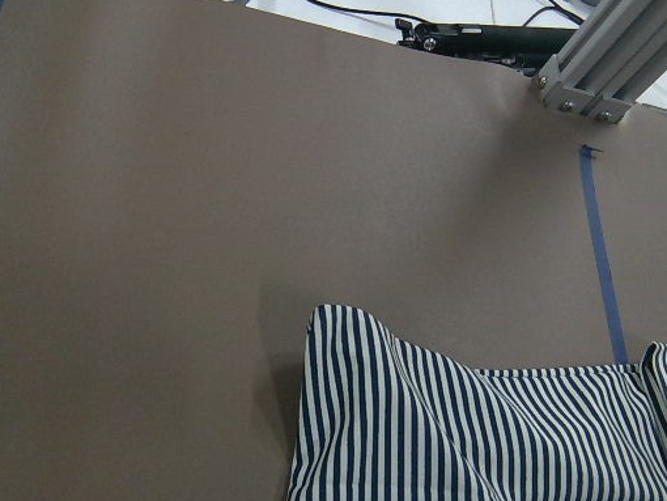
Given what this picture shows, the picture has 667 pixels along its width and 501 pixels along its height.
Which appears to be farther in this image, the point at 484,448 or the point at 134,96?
the point at 134,96

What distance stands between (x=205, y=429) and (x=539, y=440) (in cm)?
17.7

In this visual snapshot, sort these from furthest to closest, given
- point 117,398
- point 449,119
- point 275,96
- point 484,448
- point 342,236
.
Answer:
point 449,119, point 275,96, point 342,236, point 484,448, point 117,398

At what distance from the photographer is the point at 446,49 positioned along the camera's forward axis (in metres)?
0.543

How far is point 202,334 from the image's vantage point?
30.8 centimetres

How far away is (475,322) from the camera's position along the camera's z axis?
35.6 cm

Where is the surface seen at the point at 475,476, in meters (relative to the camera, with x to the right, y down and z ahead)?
(0.071, 0.113, 0.301)

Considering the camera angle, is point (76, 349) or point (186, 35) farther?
point (186, 35)

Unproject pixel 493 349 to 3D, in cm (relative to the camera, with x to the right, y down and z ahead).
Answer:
(9.3, 5.8, 35.2)

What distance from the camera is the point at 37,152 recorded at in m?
0.329

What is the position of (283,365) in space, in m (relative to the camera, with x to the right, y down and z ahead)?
(-0.026, 0.059, 0.313)

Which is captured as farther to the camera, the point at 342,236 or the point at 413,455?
the point at 342,236

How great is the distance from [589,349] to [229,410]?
0.726 ft

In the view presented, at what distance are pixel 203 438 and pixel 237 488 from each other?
2.8 cm

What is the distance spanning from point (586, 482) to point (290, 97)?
287 mm

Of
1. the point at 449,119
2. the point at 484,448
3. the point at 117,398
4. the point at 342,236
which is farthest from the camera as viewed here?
the point at 449,119

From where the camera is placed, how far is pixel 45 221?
0.312m

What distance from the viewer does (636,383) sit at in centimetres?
37.0

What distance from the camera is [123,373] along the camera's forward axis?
28.8 centimetres

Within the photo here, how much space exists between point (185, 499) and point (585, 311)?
0.858ft

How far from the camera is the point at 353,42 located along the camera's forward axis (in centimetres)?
43.7

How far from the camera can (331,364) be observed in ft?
1.015

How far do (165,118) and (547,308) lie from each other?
258 millimetres
